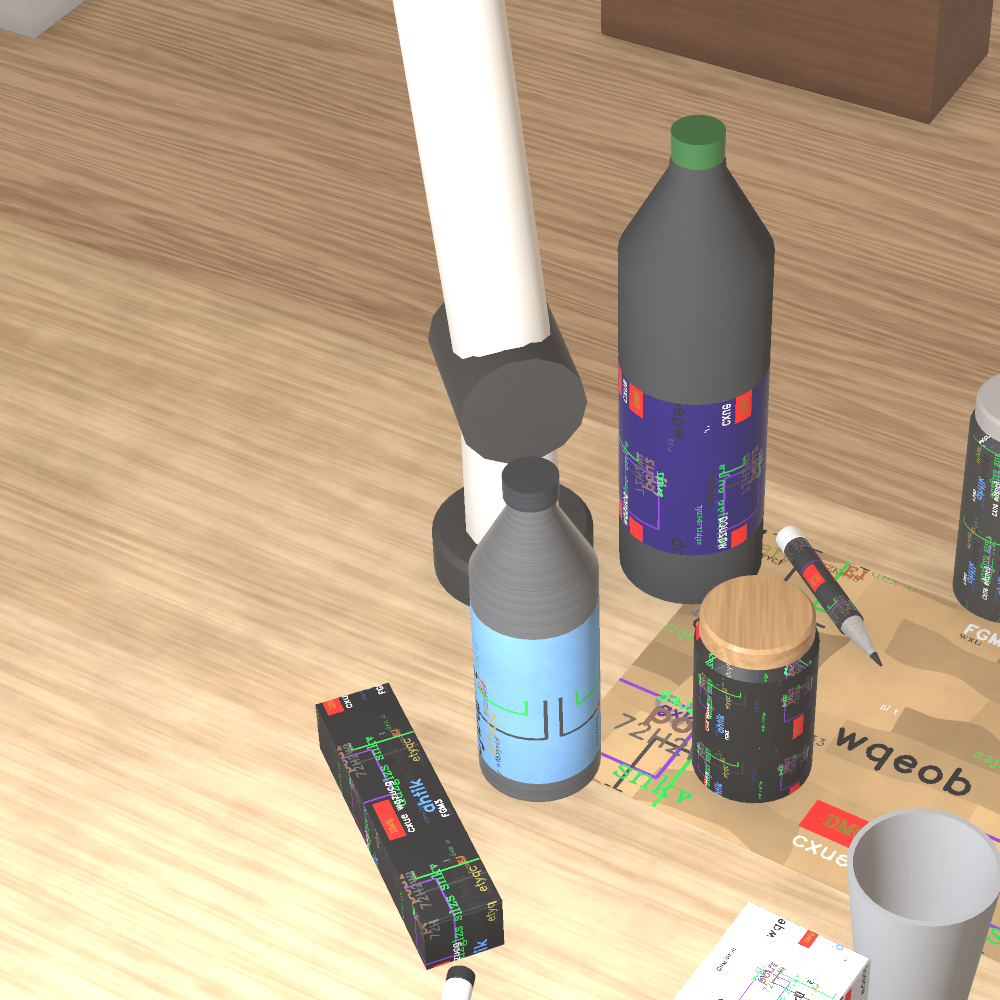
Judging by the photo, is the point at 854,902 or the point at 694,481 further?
the point at 694,481

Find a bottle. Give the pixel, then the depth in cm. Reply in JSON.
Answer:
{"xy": [693, 374], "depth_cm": 150.3}

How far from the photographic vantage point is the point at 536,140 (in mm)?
3642

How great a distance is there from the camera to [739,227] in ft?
4.81

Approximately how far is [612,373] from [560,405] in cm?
173.0

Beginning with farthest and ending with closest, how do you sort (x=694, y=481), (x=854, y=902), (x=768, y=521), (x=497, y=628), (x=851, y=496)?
(x=851, y=496), (x=768, y=521), (x=694, y=481), (x=497, y=628), (x=854, y=902)

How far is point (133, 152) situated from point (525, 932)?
238.7 cm

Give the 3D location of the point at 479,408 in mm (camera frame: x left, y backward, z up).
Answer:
(12, -1513, 52)

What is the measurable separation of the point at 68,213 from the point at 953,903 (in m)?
2.40

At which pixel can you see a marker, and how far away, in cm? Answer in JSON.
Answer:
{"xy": [825, 589], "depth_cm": 160.3}

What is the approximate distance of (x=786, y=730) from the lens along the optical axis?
4.769 feet

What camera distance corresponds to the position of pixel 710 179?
1.45 m

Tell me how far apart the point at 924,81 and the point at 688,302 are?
2225mm

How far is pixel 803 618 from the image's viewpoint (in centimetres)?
143.2

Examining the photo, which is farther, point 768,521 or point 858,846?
point 768,521

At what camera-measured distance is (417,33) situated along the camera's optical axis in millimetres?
1373

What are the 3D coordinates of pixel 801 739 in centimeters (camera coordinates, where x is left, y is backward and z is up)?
(-16.6, -146.8, -13.2)

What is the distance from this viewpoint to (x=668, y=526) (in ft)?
5.19

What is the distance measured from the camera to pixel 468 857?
1423mm
